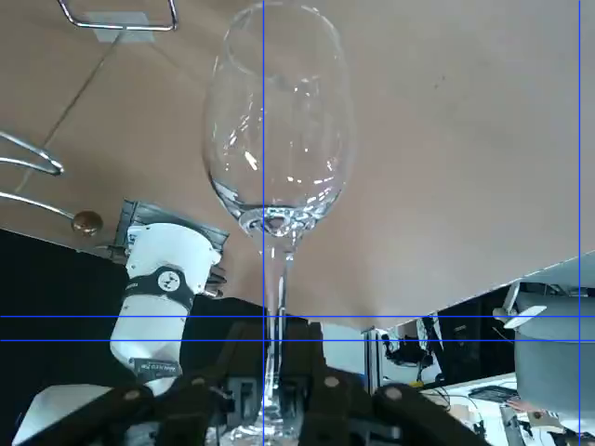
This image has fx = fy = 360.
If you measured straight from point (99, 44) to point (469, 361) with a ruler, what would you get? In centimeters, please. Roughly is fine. approximately 197cm
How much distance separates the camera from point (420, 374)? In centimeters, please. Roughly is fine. approximately 224cm
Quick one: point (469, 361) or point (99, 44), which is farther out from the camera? point (469, 361)
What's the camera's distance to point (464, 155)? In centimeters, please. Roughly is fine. approximately 50cm
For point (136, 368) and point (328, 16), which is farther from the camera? point (136, 368)
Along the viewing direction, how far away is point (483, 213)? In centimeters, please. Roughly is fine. approximately 60cm
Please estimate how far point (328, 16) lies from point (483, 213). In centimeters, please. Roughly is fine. approximately 41cm
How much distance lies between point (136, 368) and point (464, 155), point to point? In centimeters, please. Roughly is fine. approximately 60cm
